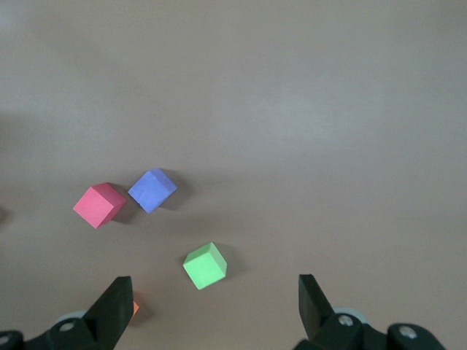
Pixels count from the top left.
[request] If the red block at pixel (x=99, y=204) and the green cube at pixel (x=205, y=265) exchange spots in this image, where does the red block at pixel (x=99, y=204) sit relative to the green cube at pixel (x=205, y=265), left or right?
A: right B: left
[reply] A: right
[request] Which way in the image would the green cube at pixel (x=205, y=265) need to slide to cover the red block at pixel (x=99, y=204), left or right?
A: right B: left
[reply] B: left
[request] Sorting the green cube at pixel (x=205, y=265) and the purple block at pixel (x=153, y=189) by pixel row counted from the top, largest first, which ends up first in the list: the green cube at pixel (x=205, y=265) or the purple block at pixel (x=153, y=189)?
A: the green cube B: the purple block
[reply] A: the green cube
